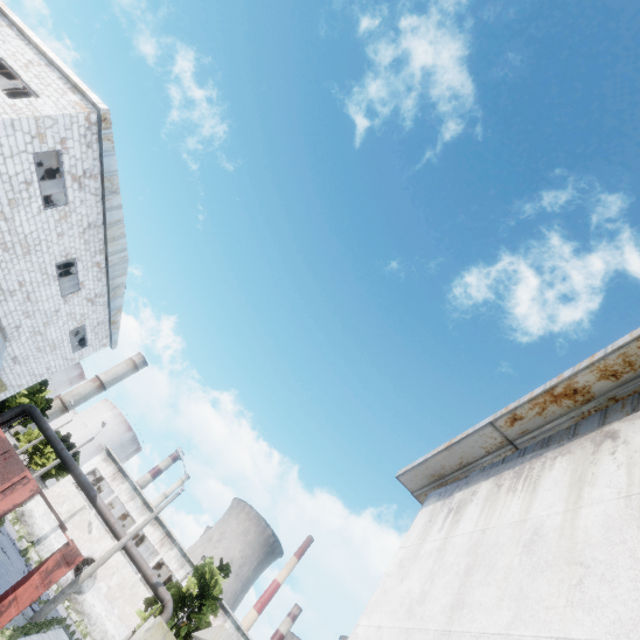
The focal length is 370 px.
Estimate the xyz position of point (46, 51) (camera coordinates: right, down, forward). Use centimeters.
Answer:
(-1162, -1139, 1498)

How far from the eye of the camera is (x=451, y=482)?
727cm

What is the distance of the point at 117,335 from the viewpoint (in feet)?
90.0

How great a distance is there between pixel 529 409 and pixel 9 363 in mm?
26775

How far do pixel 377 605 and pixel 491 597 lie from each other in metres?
2.41

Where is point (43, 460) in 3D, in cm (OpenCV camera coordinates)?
(-4104, 2062, 5529)

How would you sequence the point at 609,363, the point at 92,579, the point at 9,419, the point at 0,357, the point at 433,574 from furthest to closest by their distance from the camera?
the point at 92,579 > the point at 9,419 > the point at 0,357 > the point at 433,574 > the point at 609,363

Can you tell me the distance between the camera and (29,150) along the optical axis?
13.8m

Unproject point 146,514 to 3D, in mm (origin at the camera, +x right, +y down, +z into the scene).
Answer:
(-19367, 21414, 42054)

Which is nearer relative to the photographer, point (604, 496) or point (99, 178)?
point (604, 496)

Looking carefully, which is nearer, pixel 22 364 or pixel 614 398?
pixel 614 398

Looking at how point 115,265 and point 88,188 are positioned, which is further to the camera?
point 115,265

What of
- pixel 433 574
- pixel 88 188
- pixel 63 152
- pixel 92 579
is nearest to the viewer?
pixel 433 574

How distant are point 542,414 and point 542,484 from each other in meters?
1.11

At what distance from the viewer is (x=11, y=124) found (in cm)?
1270

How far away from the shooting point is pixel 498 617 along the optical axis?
390 cm

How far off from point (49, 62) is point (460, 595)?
22048 millimetres

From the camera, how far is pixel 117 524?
24.9 m

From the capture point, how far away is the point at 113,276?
22.2 metres

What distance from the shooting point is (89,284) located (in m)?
21.6

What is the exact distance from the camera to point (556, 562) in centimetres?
385

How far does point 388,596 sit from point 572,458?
3.39 m

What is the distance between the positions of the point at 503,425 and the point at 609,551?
2739 millimetres
